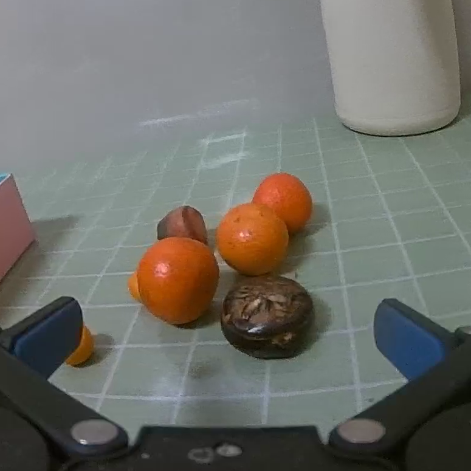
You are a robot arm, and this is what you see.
the dark wrinkled fruit seen at 265,313 - width: 3.9 cm
closer to camera (the dark wrinkled fruit seen at 265,313 vs the small brown fruit seen at 185,222): the dark wrinkled fruit
est. distance the small brown fruit seen at 185,222 to the dark wrinkled fruit seen at 265,313: 9.9 cm
